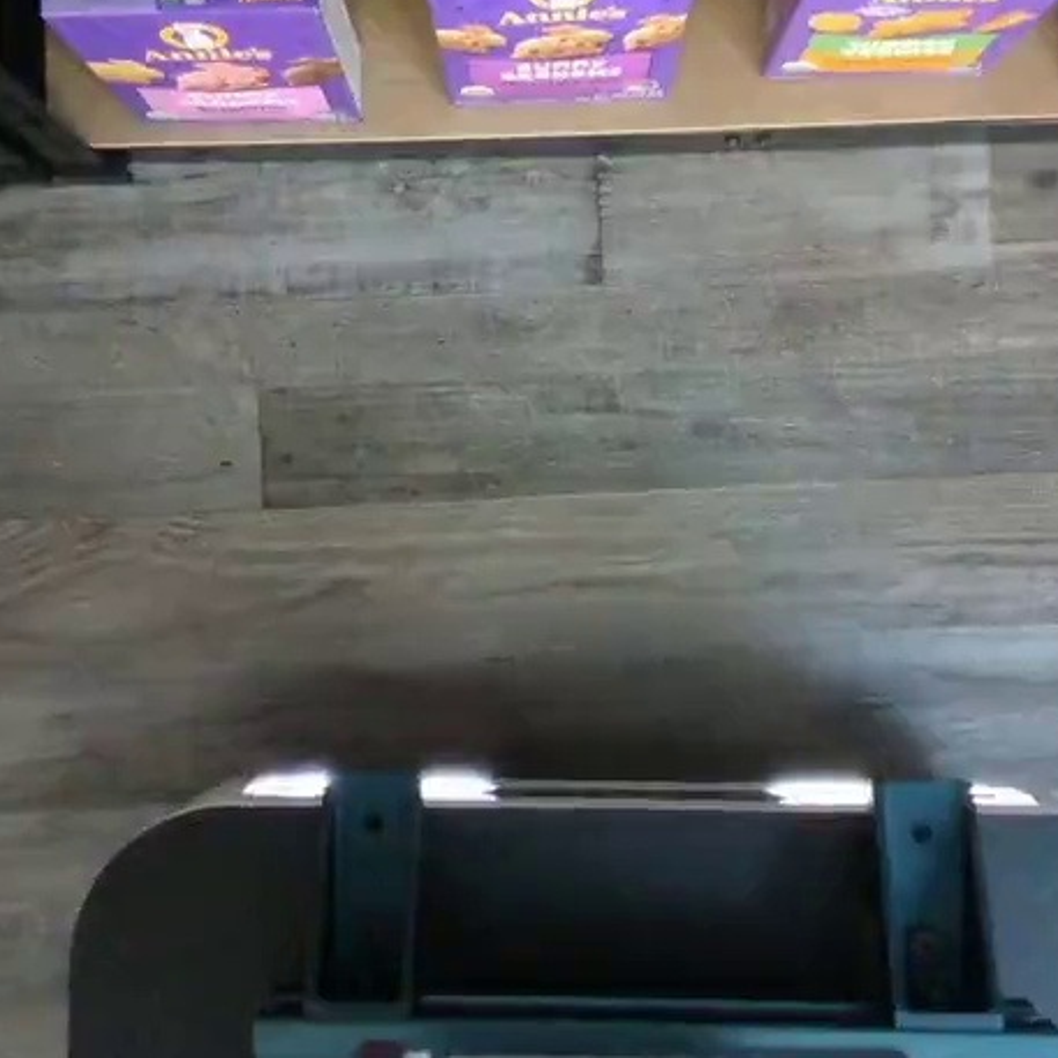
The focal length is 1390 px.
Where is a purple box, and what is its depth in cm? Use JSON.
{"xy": [533, 21], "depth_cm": 75.3}
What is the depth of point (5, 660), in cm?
95.4
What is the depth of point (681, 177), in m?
0.96
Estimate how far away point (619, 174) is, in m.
0.96
